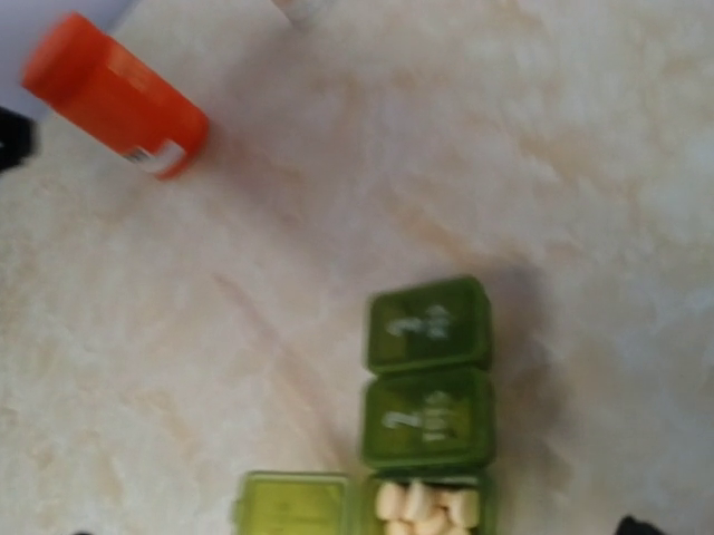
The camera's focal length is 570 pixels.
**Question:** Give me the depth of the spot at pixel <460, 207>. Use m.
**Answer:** 0.22 m

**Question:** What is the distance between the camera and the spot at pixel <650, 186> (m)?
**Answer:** 0.18 m

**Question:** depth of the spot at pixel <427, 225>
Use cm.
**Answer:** 22 cm

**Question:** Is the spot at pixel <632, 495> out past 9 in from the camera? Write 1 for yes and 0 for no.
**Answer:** 0

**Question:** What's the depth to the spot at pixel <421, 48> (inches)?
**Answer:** 11 in

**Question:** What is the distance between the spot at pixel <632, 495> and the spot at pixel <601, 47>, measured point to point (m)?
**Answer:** 0.17 m

